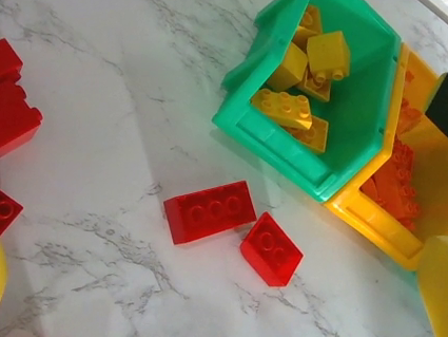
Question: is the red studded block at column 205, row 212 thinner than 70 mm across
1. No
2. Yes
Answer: 2. Yes

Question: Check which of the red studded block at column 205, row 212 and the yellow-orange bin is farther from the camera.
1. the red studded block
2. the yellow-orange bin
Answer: 2. the yellow-orange bin

